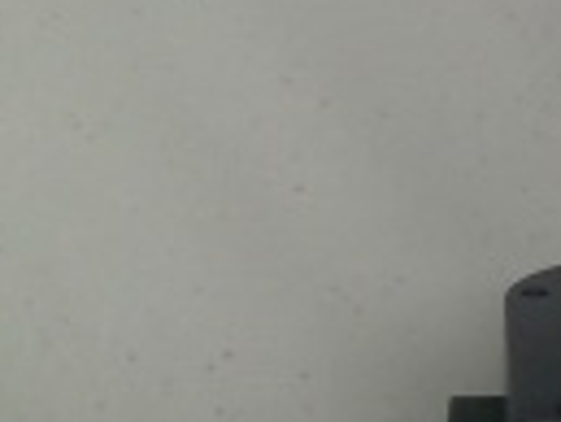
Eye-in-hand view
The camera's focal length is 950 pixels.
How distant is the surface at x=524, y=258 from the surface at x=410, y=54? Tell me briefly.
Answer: Roughly 3.1 cm.
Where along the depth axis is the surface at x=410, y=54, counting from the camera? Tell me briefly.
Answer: 12.6 cm, roughly.
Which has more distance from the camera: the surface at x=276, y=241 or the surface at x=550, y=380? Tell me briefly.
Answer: The surface at x=276, y=241 is further away.
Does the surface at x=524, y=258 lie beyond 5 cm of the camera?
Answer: Yes
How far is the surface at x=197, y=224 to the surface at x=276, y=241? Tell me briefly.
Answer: Close to 1.0 cm.
